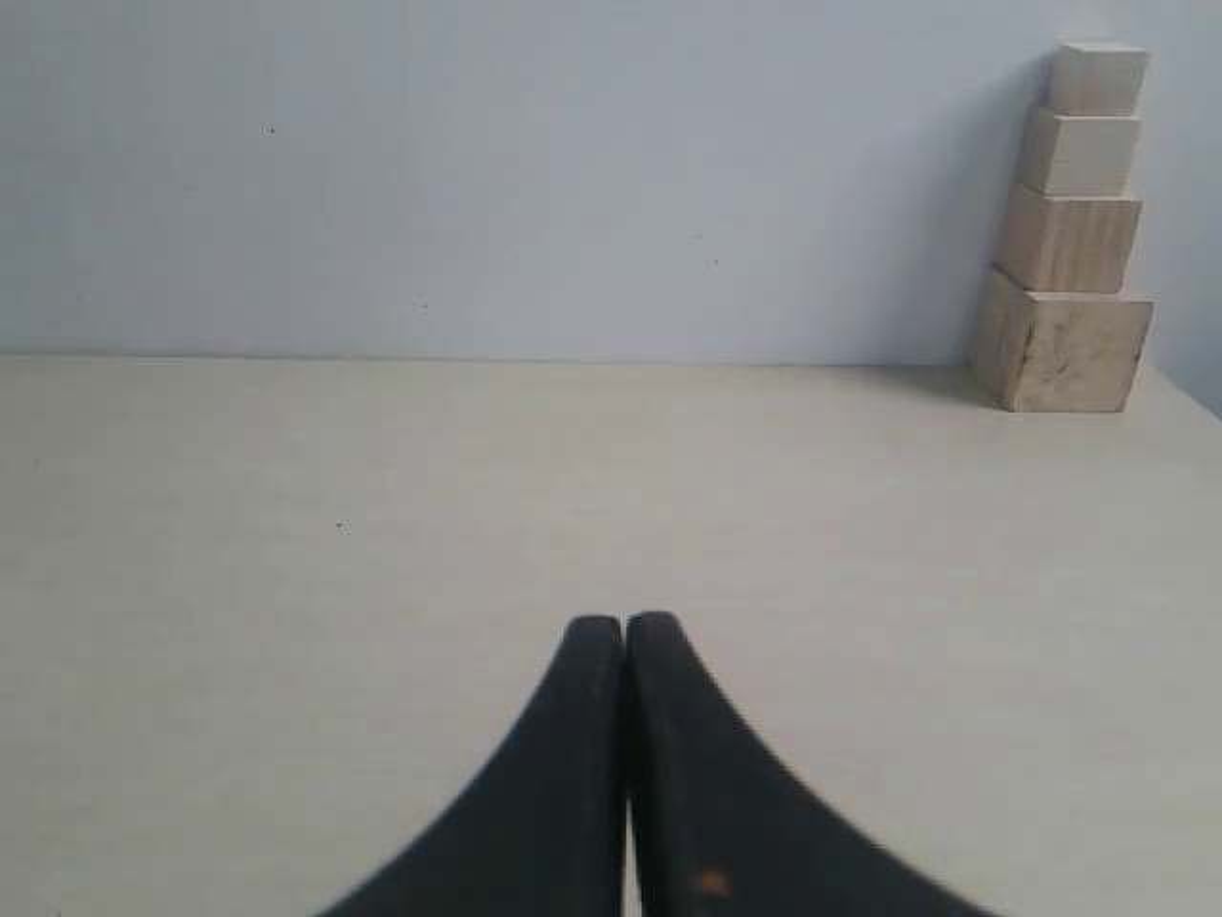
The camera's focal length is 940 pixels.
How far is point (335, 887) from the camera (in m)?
0.317
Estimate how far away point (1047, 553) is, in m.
0.497
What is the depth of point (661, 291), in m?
0.671
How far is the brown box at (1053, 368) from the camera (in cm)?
64.0
